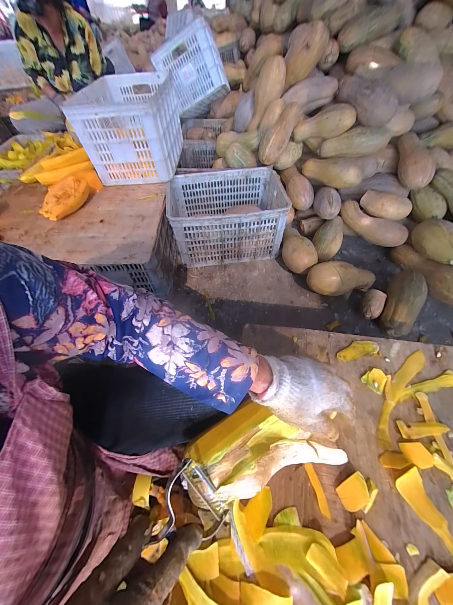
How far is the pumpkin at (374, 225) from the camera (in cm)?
100.5
